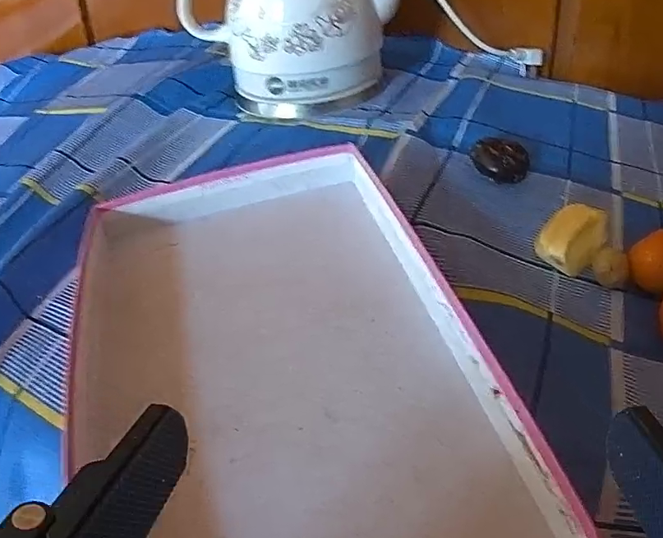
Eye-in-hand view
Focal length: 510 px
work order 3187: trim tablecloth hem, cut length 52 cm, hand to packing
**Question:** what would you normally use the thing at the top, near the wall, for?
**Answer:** boiling water

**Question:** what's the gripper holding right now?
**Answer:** nothing

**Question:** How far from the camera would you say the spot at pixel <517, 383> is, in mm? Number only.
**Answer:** 222

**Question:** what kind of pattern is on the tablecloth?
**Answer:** it has a plaid pattern in blue and grey with thin yellow lines.

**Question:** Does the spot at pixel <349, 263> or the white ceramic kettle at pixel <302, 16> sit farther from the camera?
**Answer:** white ceramic kettle at pixel <302, 16>

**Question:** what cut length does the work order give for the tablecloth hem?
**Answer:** 52 cm

